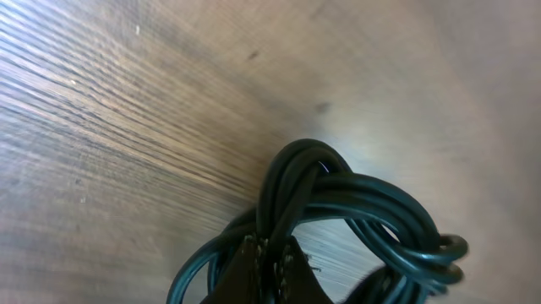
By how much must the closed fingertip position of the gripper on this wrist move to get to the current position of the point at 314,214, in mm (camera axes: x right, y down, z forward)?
(17, -11, 6)

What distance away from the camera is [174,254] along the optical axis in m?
0.149

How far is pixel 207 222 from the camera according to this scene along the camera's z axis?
0.152m

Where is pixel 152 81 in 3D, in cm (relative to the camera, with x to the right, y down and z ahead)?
(-5.2, -3.1, 12.0)

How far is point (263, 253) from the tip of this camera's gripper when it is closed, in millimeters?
11

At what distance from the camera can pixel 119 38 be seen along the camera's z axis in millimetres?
110

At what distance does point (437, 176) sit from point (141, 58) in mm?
231

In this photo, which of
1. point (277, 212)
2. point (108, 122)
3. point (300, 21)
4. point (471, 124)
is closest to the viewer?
point (277, 212)

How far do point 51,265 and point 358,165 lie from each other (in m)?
0.177

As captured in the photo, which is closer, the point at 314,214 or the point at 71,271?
the point at 314,214

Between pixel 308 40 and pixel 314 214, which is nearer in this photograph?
pixel 314 214

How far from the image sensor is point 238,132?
14.3 cm

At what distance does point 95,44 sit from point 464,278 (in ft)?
1.296

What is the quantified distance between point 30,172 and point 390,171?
0.207m

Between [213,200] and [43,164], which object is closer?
[43,164]

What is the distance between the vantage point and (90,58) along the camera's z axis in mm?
108

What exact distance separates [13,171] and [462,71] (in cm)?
27.1

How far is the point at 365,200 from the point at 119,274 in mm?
127

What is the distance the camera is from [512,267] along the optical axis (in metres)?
0.352

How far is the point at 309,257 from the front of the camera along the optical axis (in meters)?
0.193

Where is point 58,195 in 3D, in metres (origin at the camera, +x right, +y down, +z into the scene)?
(-0.092, 0.019, 0.118)

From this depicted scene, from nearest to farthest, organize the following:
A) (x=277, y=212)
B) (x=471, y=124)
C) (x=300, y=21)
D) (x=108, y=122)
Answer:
(x=277, y=212)
(x=108, y=122)
(x=300, y=21)
(x=471, y=124)

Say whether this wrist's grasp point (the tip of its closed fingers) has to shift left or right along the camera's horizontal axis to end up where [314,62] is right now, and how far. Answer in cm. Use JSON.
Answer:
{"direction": "right", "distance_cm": 2.4}

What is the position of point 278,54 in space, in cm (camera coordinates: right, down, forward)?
(0.4, -5.0, 13.9)

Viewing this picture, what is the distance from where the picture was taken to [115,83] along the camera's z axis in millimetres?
114

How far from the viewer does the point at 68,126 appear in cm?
11.2

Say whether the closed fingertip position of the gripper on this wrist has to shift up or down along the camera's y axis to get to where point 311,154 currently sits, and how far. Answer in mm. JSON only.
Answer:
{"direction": "up", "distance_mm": 33}
